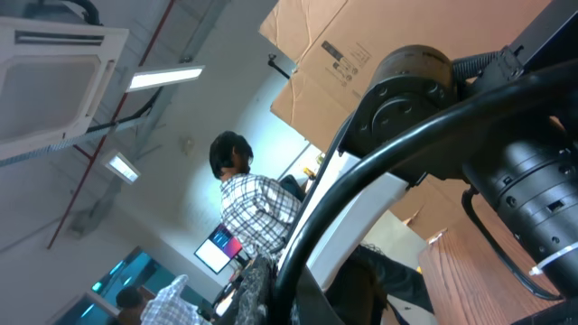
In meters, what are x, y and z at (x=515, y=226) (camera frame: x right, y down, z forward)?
(0.128, 0.036, 0.162)

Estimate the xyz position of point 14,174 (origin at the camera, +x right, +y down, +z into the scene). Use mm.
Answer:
(-3100, 156, 3316)

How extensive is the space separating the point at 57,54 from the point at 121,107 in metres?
2.15

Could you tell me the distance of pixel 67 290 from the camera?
422.0 centimetres

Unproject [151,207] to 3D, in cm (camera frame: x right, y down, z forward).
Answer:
(-217.7, 74.3, 470.5)

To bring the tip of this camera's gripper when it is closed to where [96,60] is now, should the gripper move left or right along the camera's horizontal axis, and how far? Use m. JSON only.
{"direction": "left", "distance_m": 1.308}

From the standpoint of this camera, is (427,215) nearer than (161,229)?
Yes

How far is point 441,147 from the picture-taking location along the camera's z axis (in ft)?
0.53

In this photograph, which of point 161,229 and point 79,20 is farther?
point 161,229

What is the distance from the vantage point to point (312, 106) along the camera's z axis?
862 mm

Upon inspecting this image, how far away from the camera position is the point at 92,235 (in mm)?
4945

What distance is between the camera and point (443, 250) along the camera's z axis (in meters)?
0.85

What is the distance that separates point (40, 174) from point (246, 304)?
4.72 metres

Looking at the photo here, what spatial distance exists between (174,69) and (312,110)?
286.7 cm

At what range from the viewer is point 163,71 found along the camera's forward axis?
3091 millimetres

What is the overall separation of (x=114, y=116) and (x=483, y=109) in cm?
427.4

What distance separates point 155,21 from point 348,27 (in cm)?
321.8

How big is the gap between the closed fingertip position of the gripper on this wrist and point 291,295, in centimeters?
2.2

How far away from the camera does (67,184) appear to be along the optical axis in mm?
4206

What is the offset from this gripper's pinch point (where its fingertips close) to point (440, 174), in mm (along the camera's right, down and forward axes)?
(93, -27, 82)

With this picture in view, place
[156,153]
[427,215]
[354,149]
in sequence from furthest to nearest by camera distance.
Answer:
[156,153] > [427,215] > [354,149]

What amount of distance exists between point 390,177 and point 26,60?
2.06 m

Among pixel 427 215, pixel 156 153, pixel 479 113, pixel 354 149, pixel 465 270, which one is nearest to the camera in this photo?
pixel 479 113

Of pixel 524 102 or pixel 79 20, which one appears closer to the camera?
pixel 524 102

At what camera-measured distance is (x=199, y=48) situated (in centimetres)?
376.3

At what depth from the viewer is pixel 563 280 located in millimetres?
142

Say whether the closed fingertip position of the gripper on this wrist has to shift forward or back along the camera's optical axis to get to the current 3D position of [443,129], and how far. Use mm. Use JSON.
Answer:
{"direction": "back", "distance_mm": 25}
